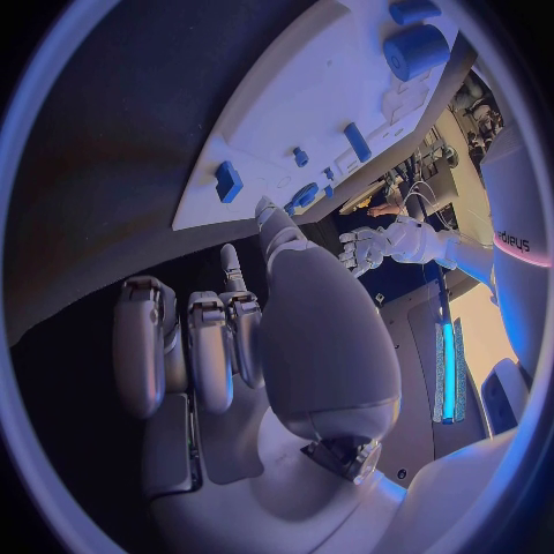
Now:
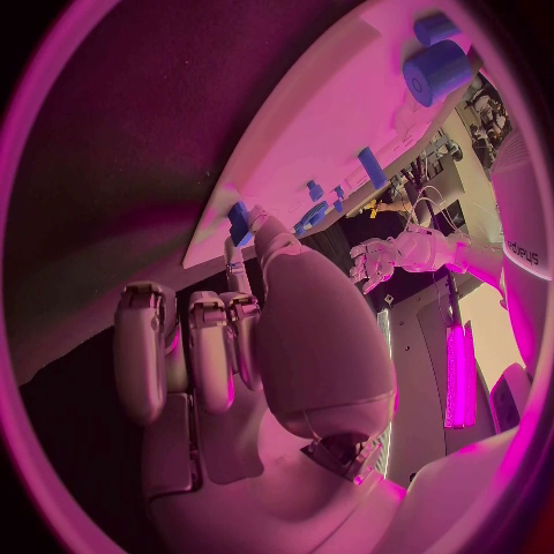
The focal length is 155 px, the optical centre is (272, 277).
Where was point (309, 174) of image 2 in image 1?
[296, 141]
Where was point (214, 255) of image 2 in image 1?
[204, 222]
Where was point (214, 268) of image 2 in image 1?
[204, 239]
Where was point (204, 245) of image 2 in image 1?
[194, 207]
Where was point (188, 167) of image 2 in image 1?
[182, 119]
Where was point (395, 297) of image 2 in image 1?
[386, 296]
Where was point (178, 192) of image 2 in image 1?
[171, 142]
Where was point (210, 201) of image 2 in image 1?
[200, 156]
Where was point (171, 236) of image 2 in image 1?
[161, 190]
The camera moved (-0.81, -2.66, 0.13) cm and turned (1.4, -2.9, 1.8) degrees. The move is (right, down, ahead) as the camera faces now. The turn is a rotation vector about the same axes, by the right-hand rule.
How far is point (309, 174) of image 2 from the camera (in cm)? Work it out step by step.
Match in image 1: (296, 141)
Lens distortion: too large to triangulate
Depth: about 11.9 cm
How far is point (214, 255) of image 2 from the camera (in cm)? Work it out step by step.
Match in image 1: (204, 222)
Lens distortion: too large to triangulate
Depth: about 19.1 cm
